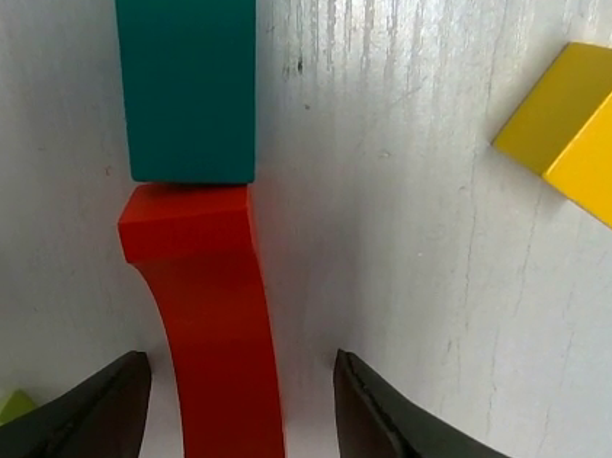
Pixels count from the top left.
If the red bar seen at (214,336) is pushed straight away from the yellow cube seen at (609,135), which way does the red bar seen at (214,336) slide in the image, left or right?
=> left
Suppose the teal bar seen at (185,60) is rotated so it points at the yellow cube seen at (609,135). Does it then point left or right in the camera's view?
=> right
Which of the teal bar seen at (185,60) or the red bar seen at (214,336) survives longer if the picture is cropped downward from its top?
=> the red bar
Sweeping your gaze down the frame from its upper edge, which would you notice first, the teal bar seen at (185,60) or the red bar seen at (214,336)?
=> the teal bar
